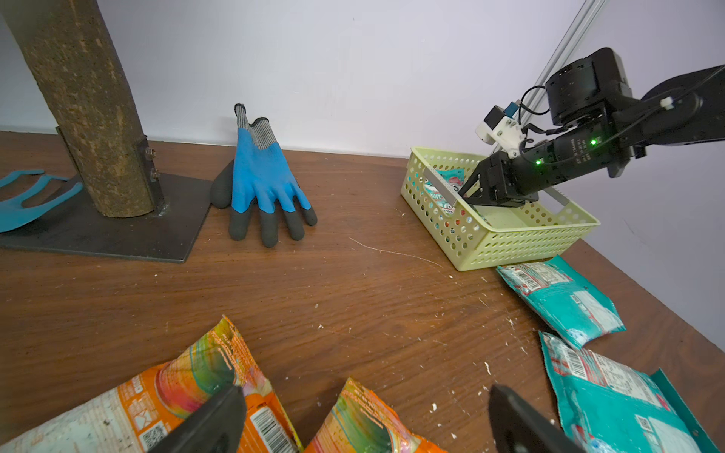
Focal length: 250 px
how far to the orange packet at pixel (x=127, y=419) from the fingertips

165 millimeters.

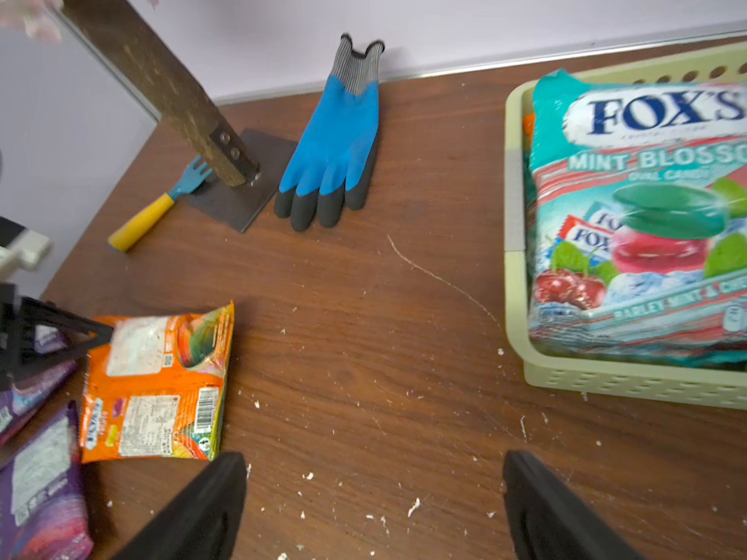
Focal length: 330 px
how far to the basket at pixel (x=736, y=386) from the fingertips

198 millimeters.

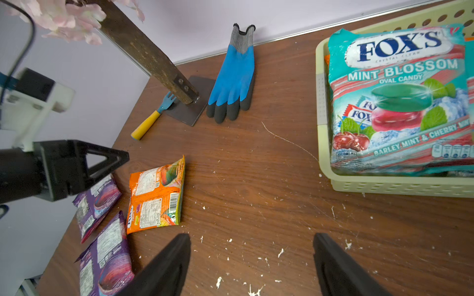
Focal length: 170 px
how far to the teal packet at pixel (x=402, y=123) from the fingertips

200 millimeters.

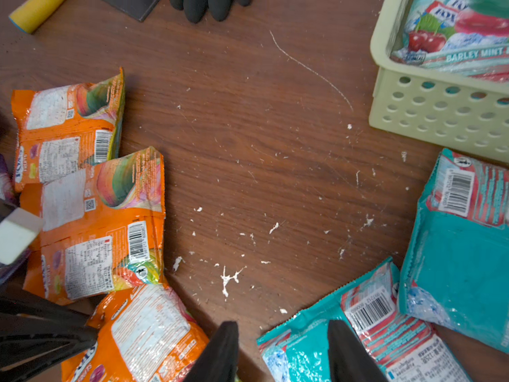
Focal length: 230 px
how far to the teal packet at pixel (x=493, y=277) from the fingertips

168 millimeters.

